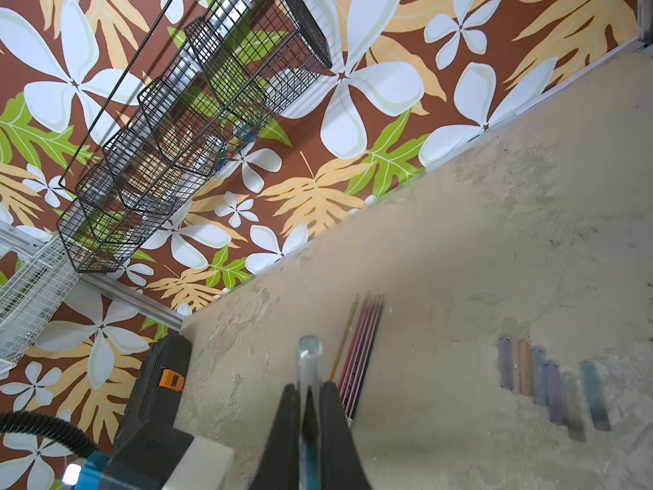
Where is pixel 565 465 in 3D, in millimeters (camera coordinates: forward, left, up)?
(243, -194, -169)

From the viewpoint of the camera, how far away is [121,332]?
75.7 cm

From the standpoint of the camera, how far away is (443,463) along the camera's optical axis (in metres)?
0.288

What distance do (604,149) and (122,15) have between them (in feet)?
2.172

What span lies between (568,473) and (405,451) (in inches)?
5.41

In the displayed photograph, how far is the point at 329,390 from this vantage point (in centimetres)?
9.0

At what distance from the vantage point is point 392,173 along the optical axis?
57.5cm

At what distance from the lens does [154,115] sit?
44.0 cm

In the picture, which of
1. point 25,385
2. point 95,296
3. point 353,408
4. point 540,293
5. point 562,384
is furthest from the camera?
point 95,296

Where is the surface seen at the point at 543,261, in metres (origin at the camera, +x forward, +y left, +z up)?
(0.334, -0.245, -0.017)

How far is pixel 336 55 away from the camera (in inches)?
16.95

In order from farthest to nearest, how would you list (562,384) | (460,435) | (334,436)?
(460,435) → (562,384) → (334,436)

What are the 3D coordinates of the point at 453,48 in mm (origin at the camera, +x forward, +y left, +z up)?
(437, -192, 280)

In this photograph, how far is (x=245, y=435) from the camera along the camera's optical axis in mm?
457

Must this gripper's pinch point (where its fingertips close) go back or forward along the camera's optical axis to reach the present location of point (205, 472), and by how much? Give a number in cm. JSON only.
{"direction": "forward", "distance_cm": 1.8}

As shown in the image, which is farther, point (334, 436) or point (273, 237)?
point (273, 237)

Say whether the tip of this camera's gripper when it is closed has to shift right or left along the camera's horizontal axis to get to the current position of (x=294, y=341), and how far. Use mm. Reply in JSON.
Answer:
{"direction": "left", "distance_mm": 55}

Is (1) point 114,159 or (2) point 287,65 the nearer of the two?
(2) point 287,65

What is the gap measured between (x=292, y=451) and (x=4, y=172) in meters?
0.834

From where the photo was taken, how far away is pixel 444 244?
42.4 centimetres

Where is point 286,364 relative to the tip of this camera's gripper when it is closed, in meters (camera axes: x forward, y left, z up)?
(0.392, 0.066, -0.148)

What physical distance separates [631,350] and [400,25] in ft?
1.450

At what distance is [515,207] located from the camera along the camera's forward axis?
38.9cm

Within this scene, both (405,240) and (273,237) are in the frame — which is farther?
(273,237)

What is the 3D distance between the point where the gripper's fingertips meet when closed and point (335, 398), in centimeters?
1.3

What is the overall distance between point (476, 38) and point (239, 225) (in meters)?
0.544

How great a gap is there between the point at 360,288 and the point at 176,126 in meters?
0.423
